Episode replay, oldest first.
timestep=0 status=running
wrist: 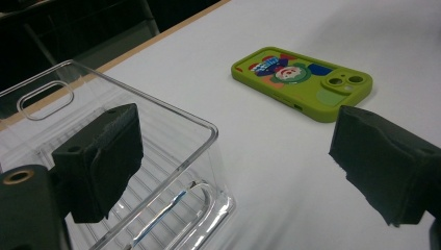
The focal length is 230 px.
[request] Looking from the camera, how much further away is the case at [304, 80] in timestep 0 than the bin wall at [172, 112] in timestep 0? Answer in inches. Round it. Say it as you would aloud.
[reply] four inches
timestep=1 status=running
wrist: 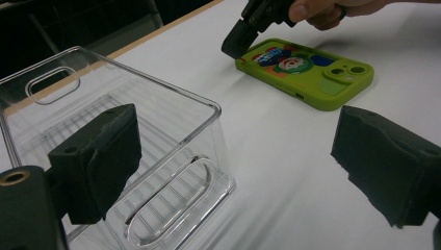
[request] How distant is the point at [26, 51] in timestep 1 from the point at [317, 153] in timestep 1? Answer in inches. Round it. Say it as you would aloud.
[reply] sixty-six inches
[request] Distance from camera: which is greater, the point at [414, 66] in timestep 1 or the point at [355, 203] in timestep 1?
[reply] the point at [414, 66] in timestep 1
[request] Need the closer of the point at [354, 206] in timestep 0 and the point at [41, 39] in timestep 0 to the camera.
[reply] the point at [354, 206] in timestep 0
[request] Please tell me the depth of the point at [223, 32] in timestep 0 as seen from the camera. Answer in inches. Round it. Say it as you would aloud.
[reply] seventeen inches
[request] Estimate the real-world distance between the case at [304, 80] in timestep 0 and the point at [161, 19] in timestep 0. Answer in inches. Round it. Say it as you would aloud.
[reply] ninety-one inches
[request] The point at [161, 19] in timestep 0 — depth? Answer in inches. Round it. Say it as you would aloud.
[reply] eighty-seven inches
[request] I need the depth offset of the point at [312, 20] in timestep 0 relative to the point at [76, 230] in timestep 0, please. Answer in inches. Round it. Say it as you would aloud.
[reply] eight inches
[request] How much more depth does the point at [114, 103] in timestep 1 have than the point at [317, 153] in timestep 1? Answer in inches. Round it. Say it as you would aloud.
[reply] five inches
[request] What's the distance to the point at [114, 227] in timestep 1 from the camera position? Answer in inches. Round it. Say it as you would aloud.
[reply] four inches
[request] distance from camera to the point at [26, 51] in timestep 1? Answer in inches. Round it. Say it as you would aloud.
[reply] fifty inches
